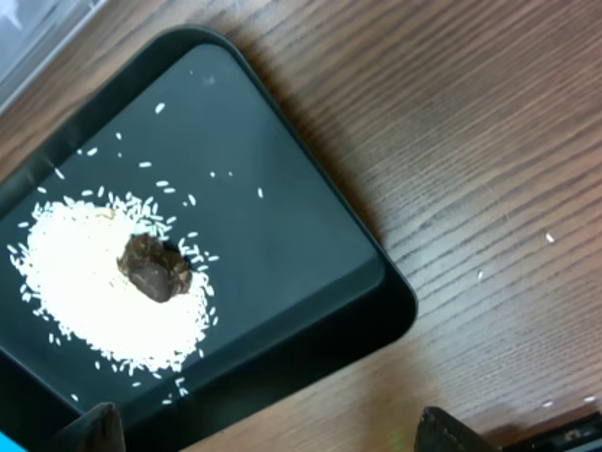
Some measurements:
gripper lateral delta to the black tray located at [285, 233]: Right by 0.010 meters
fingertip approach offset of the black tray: 0.178 meters
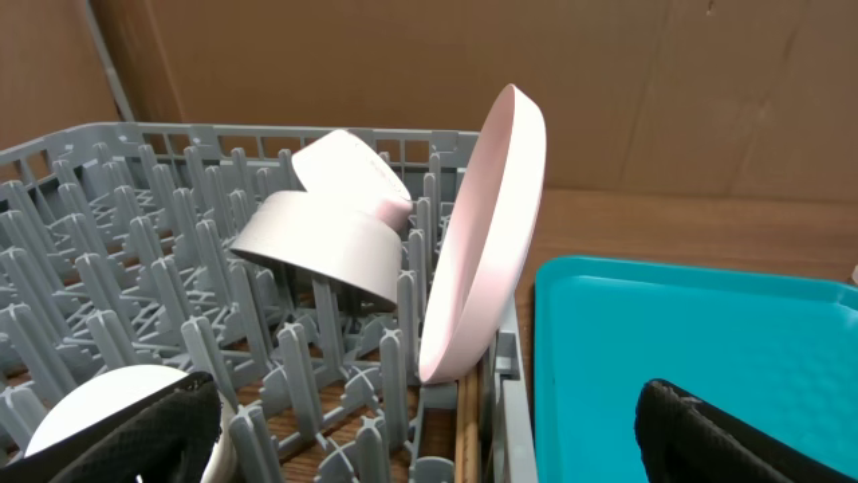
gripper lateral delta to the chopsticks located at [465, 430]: Right by 0.020 meters
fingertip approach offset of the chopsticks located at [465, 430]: 0.097 meters
